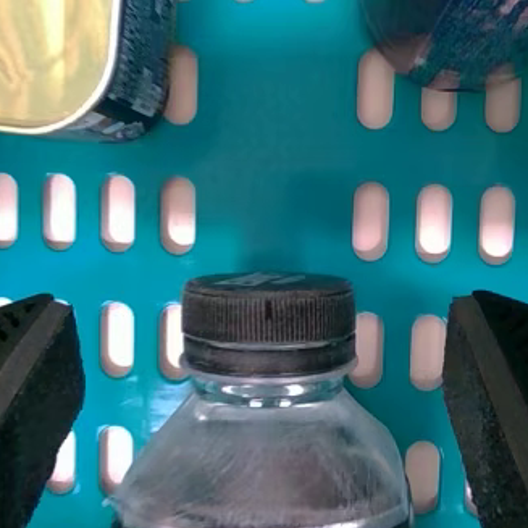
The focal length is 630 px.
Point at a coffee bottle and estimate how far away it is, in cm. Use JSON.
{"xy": [270, 477], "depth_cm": 12.4}
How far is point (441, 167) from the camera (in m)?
0.182
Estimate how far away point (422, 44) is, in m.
0.143
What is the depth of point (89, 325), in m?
0.190
